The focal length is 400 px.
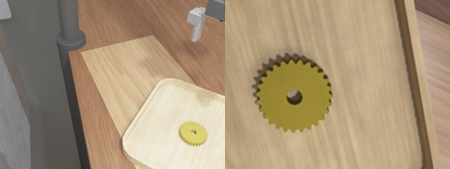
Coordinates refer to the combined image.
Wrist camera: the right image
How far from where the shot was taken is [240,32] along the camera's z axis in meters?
0.289

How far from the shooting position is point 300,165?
0.326 meters

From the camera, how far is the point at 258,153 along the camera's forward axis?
31.9cm

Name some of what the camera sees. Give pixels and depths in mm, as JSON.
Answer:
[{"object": "gear", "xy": [287, 82], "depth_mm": 292}]

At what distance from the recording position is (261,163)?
32.2 centimetres

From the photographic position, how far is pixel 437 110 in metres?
0.327

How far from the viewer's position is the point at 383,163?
33.3cm

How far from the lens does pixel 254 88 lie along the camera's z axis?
11.92 inches
